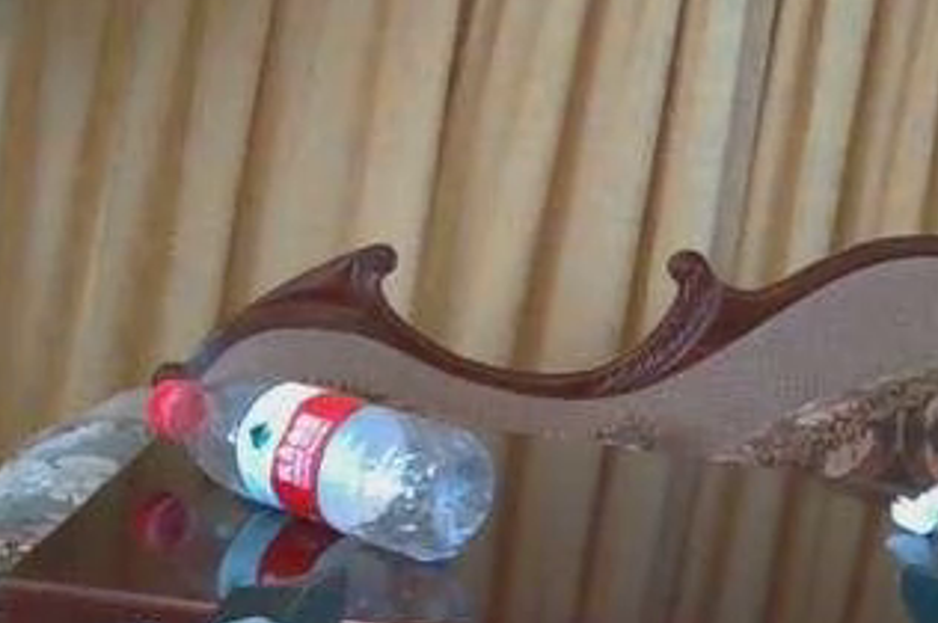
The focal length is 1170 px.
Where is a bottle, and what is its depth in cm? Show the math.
Pixel: (402, 482)
Edge pixels: (299, 515), (339, 394)
Apparent size = √((339 - 299)² + (515 - 394)²) = 127 px
Real size ≈ 6.1 cm
Distance from the camera = focal length × real size / apparent size = 1170 × 6.1 / 127 = 56.2 cm
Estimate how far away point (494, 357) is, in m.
2.60
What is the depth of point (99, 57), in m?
2.45
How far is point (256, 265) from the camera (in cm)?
255.9
